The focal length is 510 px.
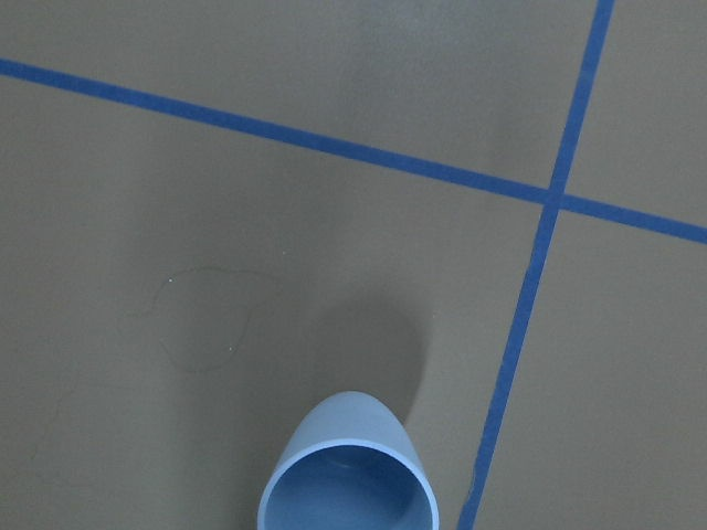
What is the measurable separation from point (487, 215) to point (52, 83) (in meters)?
0.29

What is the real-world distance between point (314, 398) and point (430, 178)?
0.524 ft

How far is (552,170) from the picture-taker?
320 mm

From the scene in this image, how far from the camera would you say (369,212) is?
323 mm

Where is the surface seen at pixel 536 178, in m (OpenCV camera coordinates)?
(0.115, -0.053, 0.320)

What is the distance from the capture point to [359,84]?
1.042 ft

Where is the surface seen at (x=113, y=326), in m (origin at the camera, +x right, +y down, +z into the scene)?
(-0.156, 0.041, 0.329)

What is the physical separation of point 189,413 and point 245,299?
0.276 feet

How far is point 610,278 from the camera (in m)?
0.32

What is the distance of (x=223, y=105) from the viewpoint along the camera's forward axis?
31.9 cm

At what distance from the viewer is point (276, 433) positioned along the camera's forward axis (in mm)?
333

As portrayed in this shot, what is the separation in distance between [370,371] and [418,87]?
182 millimetres

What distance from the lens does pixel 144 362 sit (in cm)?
33.1

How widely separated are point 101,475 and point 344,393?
0.17 metres

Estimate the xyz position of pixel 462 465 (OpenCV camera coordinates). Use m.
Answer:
(0.071, 0.133, 0.334)

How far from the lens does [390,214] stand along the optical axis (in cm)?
32.3

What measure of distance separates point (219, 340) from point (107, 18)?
0.702ft

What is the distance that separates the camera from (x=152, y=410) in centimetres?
33.3
